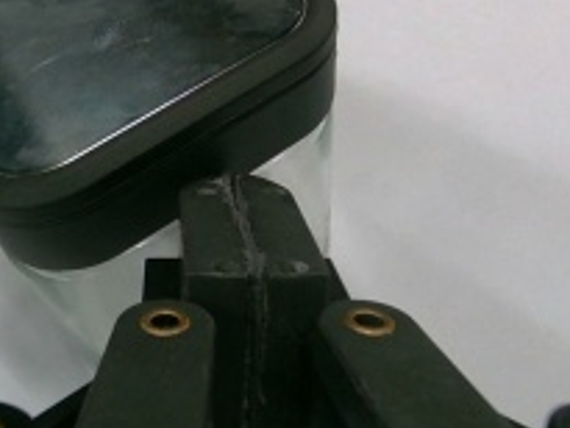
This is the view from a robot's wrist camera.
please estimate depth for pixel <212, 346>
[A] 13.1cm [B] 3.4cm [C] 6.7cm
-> C
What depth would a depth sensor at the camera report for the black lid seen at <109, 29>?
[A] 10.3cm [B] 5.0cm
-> A
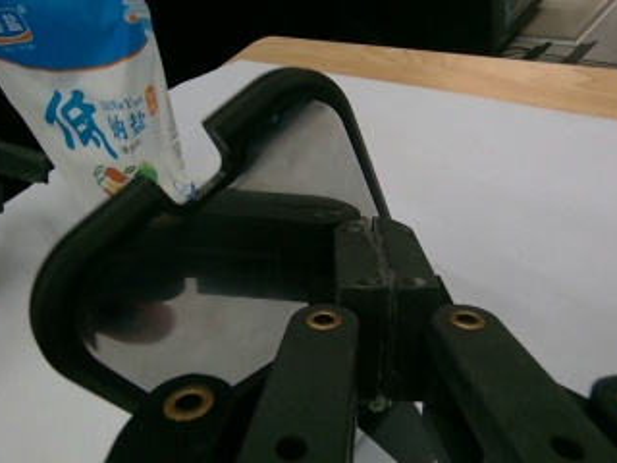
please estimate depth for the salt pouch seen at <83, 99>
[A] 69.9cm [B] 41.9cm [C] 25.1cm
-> C
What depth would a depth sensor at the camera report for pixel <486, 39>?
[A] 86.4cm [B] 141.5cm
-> B
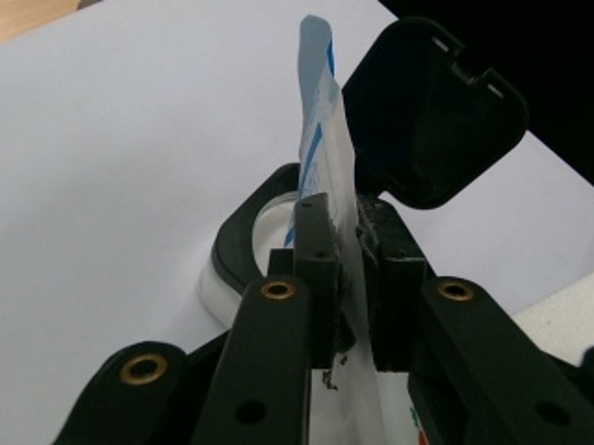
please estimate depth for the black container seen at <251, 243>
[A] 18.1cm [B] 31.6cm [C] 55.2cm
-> A
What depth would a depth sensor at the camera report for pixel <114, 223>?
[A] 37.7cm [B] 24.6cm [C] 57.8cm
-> B
